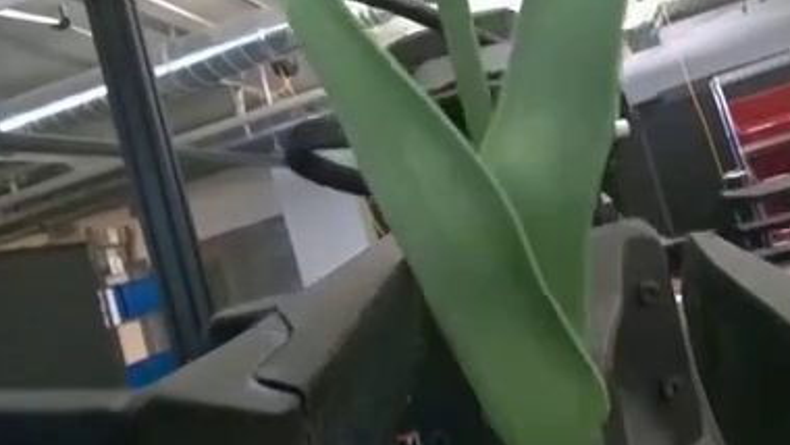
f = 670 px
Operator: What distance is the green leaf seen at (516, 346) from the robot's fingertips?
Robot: Something like 3.0 centimetres.
